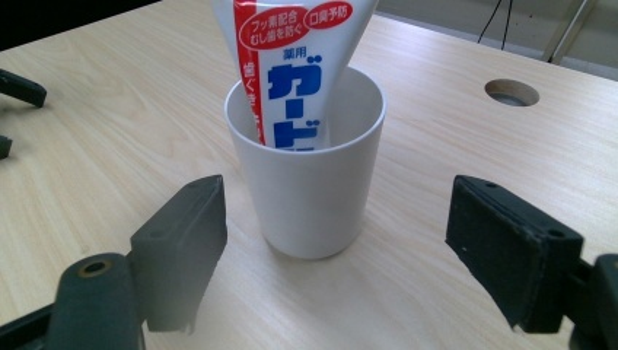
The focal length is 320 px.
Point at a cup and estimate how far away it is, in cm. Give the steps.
Location: (308, 185)
Endpoints: (245, 174), (375, 157)
Apparent span = √((375 − 245)² + (174 − 157)²) = 131 px
True span ≈ 6.3 cm
Depth = focal length × true span ÷ apparent span = 320 × 6.3 ÷ 131 = 15.4 cm
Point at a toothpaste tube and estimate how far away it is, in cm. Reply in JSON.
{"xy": [292, 40], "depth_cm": 10.8}
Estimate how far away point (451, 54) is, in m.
0.373
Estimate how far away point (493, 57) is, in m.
0.365
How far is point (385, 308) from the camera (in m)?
0.177
